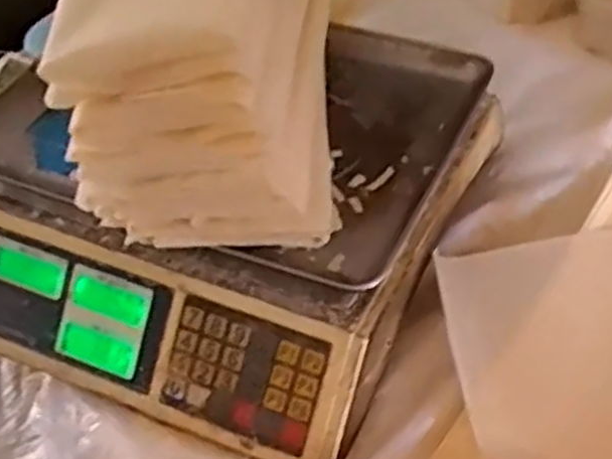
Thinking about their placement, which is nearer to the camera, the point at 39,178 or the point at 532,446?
the point at 532,446

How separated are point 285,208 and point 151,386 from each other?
0.160 meters

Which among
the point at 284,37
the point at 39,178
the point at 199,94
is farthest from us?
the point at 39,178

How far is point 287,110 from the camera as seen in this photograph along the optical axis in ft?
1.551

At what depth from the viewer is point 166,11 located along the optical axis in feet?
1.421

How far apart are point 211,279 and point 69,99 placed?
0.451 ft

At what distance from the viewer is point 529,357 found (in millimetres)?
494

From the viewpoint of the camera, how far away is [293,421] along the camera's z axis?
482mm

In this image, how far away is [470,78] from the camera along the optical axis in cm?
55.7

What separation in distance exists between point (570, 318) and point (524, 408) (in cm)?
7.8

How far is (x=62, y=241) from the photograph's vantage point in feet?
1.848

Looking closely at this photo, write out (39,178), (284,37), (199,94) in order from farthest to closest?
(39,178) > (284,37) > (199,94)

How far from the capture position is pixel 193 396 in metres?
0.508

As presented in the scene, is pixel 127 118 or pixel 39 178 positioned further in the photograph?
pixel 39 178

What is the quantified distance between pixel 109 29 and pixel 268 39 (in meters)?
0.085

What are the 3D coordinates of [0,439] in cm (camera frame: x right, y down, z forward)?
(-22.6, 16.0, 60.5)

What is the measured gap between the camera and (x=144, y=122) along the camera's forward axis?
449 millimetres

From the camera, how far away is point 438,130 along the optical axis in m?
0.539

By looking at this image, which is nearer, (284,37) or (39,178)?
(284,37)

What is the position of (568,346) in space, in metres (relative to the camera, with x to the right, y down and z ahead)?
(0.181, 0.081, 0.498)

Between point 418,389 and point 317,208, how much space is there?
0.140 metres

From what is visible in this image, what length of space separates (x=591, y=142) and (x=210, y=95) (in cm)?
34.8

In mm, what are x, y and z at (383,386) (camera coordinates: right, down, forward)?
(53, 107, 508)
